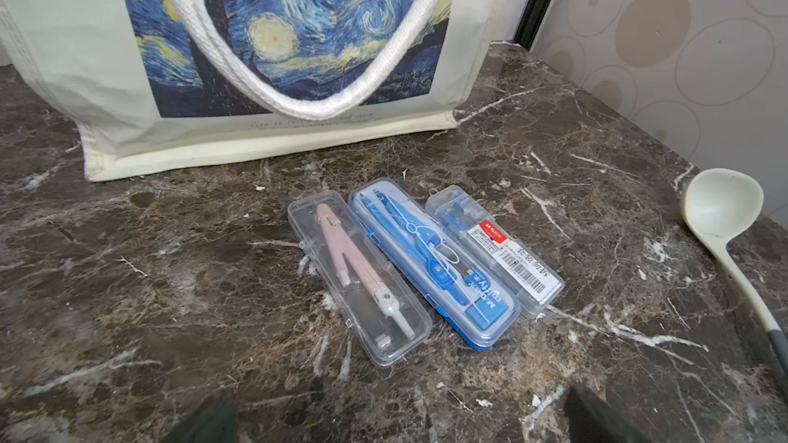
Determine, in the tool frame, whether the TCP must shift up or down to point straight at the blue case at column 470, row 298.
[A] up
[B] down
B

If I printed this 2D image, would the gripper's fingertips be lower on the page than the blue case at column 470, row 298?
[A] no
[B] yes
B

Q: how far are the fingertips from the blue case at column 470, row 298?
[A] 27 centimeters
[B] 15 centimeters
B

